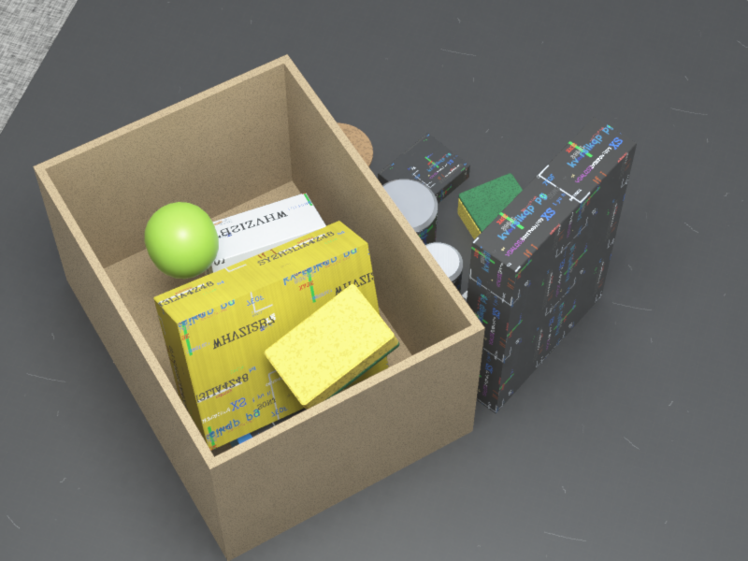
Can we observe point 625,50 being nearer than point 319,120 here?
No

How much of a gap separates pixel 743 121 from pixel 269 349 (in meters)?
0.72

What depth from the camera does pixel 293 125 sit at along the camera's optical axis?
1.82 meters

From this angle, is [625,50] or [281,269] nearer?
[281,269]

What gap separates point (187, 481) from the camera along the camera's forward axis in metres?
1.68

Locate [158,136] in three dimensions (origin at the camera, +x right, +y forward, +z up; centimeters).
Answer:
(-23.1, 172.5, 15.5)

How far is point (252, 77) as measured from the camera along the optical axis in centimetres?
173.4

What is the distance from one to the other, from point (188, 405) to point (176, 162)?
0.29 meters

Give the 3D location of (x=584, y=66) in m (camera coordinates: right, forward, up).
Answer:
(0.265, 2.026, 0.269)

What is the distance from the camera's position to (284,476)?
1.58 m

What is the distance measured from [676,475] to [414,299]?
0.34 m

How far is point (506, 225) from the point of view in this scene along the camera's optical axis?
1.54 meters

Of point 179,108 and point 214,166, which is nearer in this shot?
point 179,108

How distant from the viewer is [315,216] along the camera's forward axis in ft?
5.75

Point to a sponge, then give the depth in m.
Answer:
(332, 348), 1.598 m

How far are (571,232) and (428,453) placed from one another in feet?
1.00

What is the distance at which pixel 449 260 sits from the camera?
5.613 ft

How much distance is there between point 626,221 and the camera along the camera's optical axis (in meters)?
1.90
